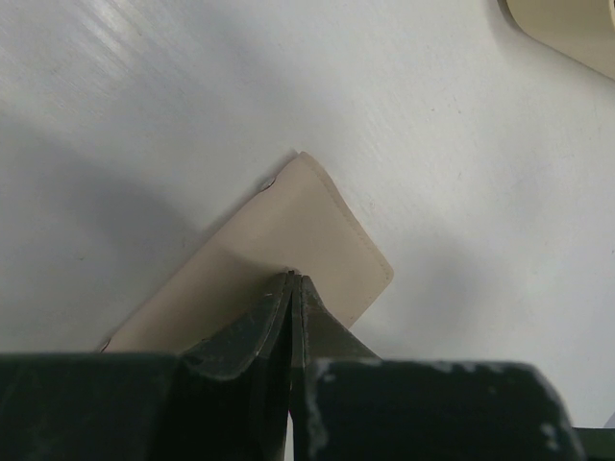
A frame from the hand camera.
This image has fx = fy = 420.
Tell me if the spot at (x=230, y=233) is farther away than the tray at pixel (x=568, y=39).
no
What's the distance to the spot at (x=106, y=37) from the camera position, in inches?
4.0
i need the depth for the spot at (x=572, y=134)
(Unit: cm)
23.4
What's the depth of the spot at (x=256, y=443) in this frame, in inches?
2.6
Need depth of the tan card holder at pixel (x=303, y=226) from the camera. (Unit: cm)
15.4
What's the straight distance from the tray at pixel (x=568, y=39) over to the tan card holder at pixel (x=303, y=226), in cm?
12.9
